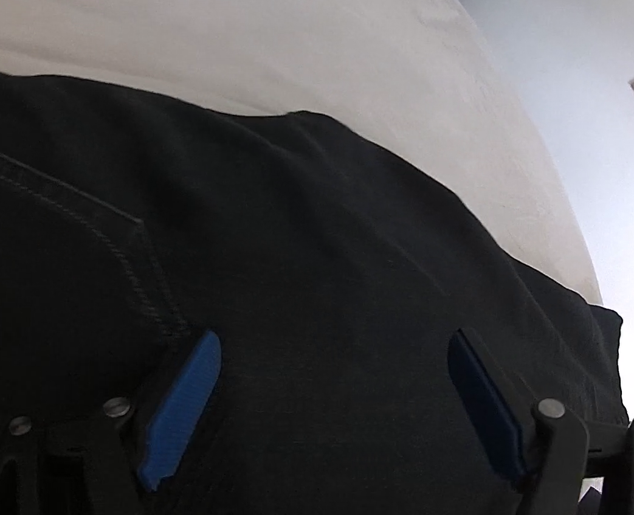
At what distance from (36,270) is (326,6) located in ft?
1.16

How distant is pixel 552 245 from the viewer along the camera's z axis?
15.76 inches

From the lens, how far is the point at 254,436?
12.6 centimetres

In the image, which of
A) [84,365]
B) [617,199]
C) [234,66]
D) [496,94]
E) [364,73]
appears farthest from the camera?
[617,199]

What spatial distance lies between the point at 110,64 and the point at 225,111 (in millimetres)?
73

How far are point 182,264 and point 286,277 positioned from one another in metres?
0.04

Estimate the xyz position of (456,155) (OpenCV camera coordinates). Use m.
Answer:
(0.136, -0.098, 0.338)

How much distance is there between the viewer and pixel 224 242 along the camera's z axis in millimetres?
146

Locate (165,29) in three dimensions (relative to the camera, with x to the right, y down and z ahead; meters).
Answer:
(-0.098, -0.140, 0.189)

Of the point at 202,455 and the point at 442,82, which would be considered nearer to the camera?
the point at 202,455

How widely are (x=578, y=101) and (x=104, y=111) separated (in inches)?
64.95

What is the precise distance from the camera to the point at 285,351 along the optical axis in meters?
0.15

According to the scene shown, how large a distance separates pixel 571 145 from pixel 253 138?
1503 millimetres

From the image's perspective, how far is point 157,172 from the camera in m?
0.14

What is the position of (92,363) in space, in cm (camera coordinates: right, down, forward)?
(-7.2, 3.6, 10.2)

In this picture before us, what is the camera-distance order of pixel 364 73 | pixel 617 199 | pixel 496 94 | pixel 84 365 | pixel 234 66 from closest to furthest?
pixel 84 365
pixel 234 66
pixel 364 73
pixel 496 94
pixel 617 199

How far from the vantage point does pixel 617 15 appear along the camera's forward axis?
3.180 ft

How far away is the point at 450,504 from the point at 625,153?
1.45 m

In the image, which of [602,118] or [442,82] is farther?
[602,118]

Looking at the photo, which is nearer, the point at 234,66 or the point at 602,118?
the point at 234,66

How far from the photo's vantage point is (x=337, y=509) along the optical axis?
0.422 feet

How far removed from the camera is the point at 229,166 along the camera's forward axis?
0.16m

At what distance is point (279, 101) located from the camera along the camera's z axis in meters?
0.22
